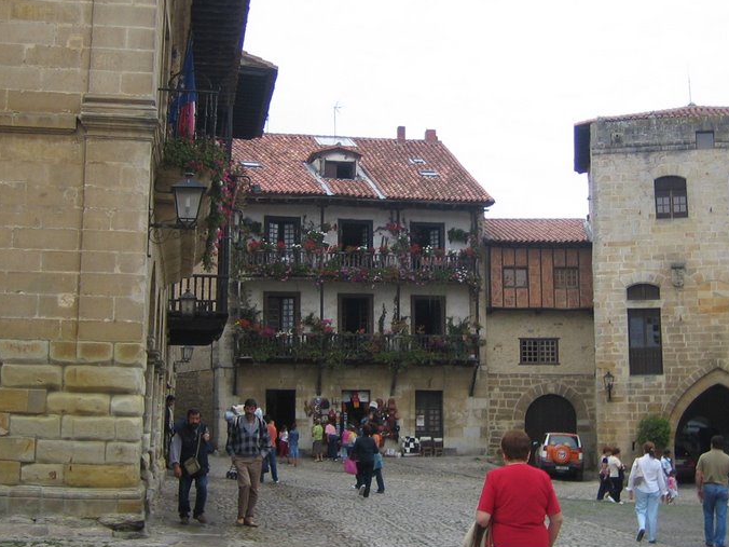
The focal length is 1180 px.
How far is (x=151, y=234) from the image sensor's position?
14.7 m

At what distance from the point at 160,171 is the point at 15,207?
2.30 metres

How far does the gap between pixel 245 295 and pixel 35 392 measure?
86.7 ft

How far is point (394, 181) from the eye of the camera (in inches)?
1640

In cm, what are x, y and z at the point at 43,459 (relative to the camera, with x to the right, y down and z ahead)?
(-338, 196, 1268)

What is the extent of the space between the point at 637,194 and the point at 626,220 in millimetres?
954

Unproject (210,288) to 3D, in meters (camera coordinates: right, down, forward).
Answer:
(-3.25, 0.32, 25.25)

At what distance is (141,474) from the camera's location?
13.6 metres

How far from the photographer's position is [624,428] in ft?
123

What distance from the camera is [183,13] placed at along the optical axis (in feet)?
58.6

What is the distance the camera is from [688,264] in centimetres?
3826

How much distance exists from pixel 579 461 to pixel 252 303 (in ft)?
38.8

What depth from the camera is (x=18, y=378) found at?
12800mm

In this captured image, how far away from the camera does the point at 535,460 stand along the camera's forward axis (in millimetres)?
37536

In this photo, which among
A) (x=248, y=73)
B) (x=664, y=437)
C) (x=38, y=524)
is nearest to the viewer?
(x=38, y=524)

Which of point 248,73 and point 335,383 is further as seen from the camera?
point 335,383

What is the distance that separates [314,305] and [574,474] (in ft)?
33.8

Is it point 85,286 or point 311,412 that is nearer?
point 85,286

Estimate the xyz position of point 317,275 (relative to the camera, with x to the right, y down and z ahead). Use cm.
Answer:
(-154, 7, 3907)

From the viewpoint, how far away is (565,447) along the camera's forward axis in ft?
116

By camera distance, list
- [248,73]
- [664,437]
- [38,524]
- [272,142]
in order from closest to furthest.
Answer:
1. [38,524]
2. [248,73]
3. [664,437]
4. [272,142]

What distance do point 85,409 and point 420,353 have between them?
27003mm
